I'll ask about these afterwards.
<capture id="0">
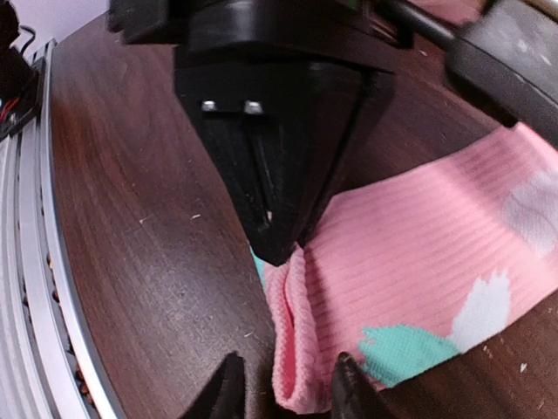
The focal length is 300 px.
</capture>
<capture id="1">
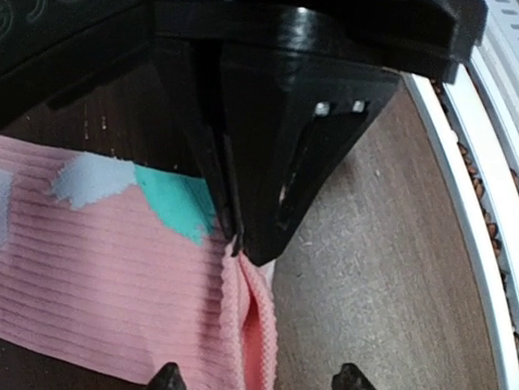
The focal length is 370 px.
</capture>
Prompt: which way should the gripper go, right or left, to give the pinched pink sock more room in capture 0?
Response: left

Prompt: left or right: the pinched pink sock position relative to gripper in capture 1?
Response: left

